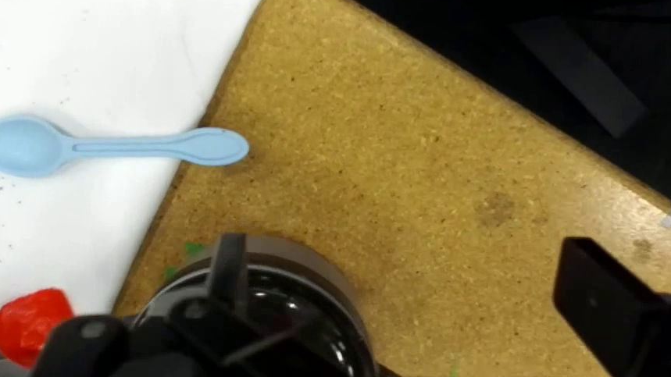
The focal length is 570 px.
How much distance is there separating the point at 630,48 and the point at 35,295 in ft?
3.261

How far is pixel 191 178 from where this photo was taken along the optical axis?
0.310 m

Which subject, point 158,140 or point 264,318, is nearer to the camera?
point 264,318

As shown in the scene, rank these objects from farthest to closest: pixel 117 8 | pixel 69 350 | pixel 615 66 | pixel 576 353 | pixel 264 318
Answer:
pixel 615 66
pixel 576 353
pixel 117 8
pixel 264 318
pixel 69 350

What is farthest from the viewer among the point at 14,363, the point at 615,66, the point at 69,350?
the point at 615,66

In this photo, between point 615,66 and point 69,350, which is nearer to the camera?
point 69,350

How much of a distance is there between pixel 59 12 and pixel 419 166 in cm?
20.3

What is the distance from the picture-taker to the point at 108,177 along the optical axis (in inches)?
11.82

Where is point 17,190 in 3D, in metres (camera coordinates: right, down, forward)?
(-0.174, 0.001, 0.303)

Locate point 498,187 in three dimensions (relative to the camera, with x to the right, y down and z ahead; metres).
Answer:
(0.087, 0.000, 0.314)

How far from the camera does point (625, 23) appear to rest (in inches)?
38.64

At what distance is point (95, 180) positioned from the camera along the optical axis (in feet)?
0.987

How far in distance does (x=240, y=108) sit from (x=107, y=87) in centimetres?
7.0

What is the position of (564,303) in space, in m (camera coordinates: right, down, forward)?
(0.062, 0.031, 0.161)

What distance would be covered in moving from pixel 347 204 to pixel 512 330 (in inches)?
4.73

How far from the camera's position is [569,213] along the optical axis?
1.044 feet

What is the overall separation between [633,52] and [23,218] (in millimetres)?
992

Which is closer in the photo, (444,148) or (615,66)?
(444,148)

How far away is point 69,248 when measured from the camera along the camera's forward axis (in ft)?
1.018

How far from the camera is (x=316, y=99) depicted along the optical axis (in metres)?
0.300

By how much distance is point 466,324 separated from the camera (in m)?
0.334

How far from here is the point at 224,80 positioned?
298mm

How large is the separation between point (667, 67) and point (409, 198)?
2.905 feet
